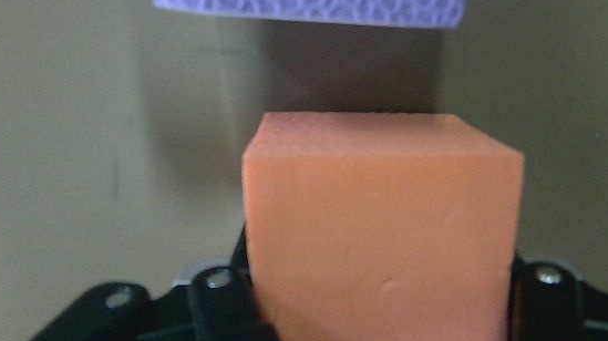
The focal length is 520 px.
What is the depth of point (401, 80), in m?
0.17
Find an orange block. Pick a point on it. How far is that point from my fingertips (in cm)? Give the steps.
Where the fingertips would meet: at (367, 227), depth ≈ 15.9 cm
Orange block: at (383, 214), depth ≈ 10.6 cm
Ahead = object depth − fingertip depth = 10.6 − 15.9 = -5.3 cm
Right of the fingertips ≈ 0.0 cm
Down from the fingertips ≈ -1.6 cm
Total distance = √(ahead² + right² + down²) = √((-5.3)² + 0.0² + (-1.6)²) = 5.5 cm
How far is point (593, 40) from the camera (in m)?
0.17
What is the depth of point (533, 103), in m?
0.17
